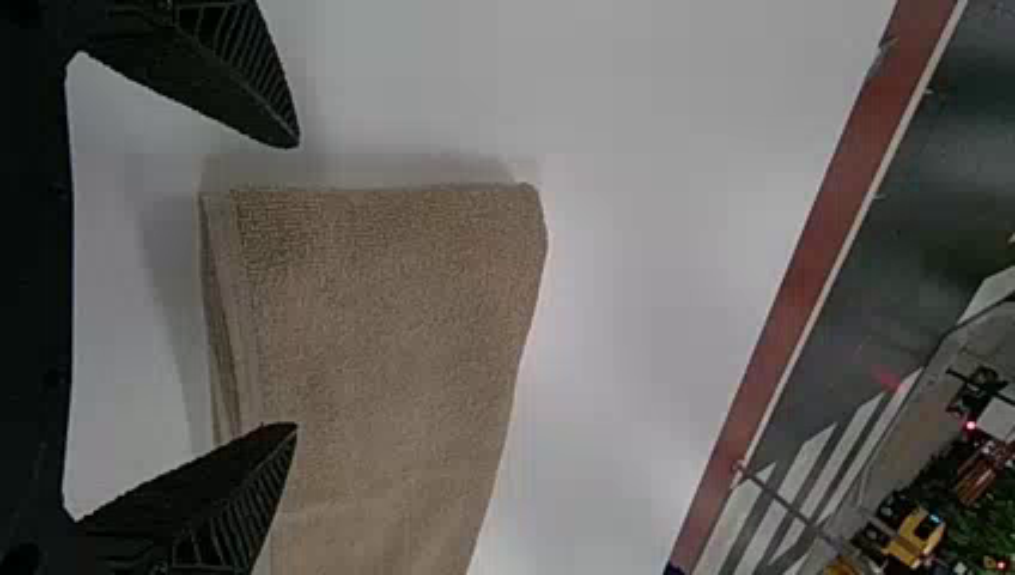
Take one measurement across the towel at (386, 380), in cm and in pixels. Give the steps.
Real size ≈ 16.5 cm
Edges: (211, 385), (515, 378)
Size in pixels = √((515 - 211)² + (385 - 378)²) = 304 px
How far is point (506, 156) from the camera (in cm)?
27.9
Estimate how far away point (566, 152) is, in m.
0.300
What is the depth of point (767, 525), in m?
4.514
